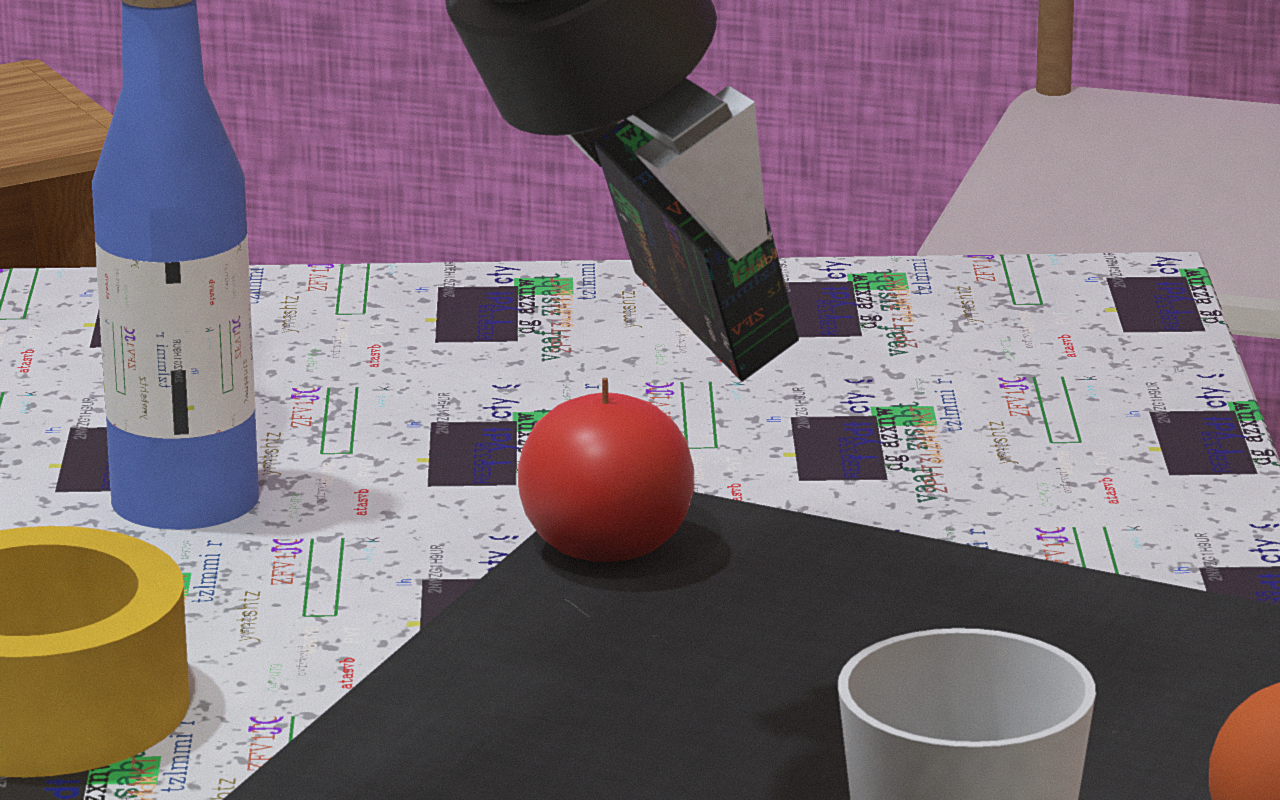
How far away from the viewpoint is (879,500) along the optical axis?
177.0cm

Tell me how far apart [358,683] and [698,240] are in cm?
25.2

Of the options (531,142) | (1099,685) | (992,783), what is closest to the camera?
(992,783)

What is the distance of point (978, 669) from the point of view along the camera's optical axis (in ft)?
4.651

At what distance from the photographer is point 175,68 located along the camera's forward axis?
1.688 metres

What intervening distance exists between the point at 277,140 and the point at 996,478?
233.2cm

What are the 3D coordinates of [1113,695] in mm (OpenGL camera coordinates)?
(174, -109, -1612)

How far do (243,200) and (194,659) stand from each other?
19.2 centimetres

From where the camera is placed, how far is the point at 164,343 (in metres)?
1.717

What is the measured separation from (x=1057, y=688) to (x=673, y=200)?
218 millimetres

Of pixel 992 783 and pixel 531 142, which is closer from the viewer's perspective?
pixel 992 783

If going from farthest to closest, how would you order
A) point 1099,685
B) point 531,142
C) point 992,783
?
point 531,142
point 1099,685
point 992,783

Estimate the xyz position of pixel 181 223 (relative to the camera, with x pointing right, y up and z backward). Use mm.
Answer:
(-178, 68, -1698)

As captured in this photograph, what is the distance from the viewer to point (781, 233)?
155.41 inches

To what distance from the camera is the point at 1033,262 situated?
6.584 ft

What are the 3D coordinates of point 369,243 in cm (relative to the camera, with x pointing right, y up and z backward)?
(-25.2, 14.6, -406.9)

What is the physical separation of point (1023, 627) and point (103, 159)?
1.315 feet

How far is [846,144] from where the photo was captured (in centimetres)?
389.6

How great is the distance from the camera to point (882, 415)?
184.8cm

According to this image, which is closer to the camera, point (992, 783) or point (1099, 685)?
point (992, 783)

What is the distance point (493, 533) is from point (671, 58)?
13.85 inches

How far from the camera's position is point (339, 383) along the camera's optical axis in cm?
188.4
